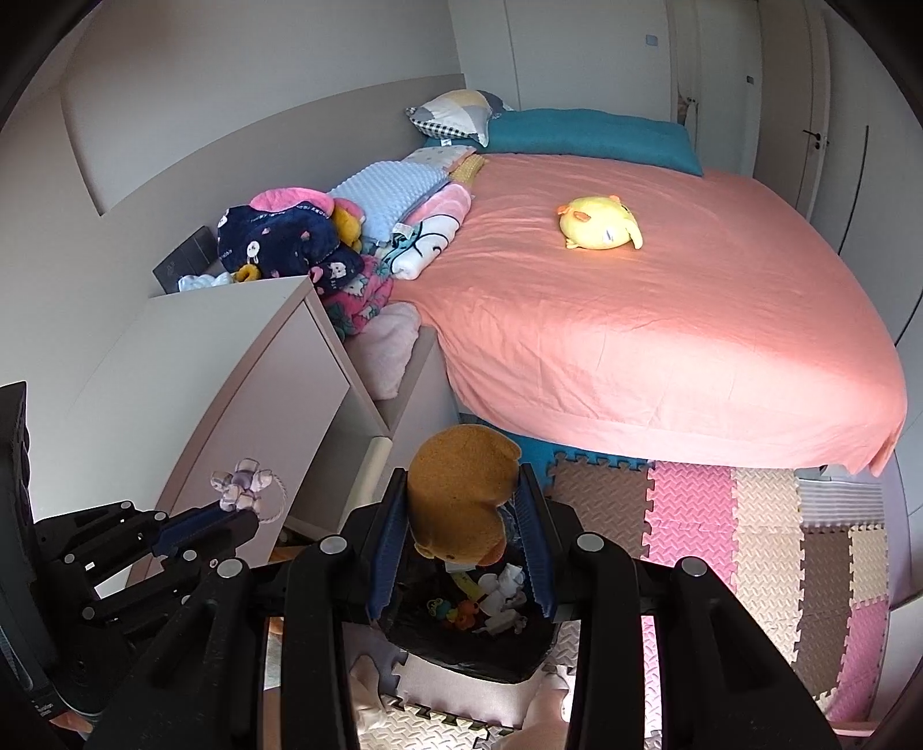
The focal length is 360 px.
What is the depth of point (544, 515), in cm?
8.6
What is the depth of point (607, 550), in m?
0.069
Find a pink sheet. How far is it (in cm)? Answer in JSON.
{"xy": [728, 342], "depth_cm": 58.0}
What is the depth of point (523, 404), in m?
0.846
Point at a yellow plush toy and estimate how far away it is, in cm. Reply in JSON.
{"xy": [597, 222], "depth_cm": 74.5}
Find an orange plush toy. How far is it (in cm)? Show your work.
Pixel: (462, 472)
Opposite edges: (407, 483), (506, 500)
Apparent size = sqrt((506 - 407)**2 + (500 - 483)**2) = 100 px
Real size ~ 3.1 cm
Distance from the camera = focal length * real size / apparent size = 360 * 3.1 / 100 = 11.2 cm
